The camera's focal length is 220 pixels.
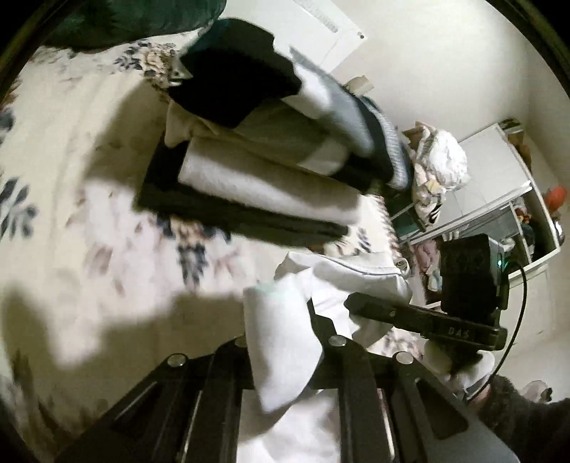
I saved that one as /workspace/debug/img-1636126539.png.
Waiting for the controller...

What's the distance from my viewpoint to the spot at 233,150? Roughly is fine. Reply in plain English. 7 in, roughly.
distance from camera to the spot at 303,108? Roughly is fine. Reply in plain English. Depth: 5 in.
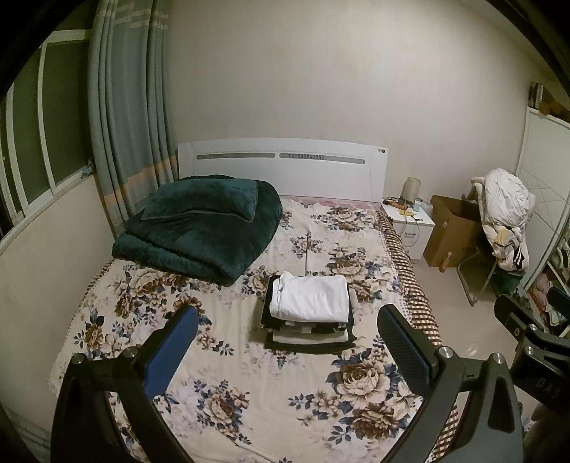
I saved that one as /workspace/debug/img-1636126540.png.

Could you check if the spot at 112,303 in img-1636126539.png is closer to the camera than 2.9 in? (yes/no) no
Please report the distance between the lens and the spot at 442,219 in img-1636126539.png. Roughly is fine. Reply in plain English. It's roughly 70 in from the lens.
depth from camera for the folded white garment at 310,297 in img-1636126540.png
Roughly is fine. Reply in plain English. Around 25 in.
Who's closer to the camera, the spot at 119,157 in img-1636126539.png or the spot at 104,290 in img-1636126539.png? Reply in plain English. That would be the spot at 104,290 in img-1636126539.png.
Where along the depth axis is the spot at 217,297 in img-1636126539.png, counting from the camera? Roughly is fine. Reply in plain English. It's roughly 8 in from the lens.
